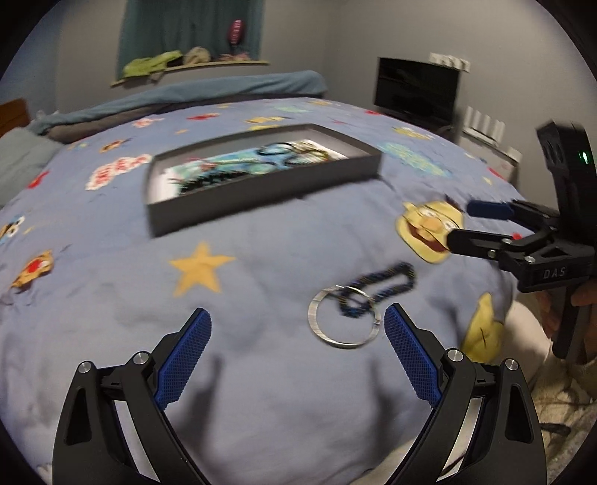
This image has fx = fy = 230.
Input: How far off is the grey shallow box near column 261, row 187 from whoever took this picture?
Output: 21.8 cm
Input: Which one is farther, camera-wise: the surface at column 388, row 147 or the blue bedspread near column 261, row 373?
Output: the surface at column 388, row 147
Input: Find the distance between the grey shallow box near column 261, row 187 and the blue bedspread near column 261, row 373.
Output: 16.6 cm
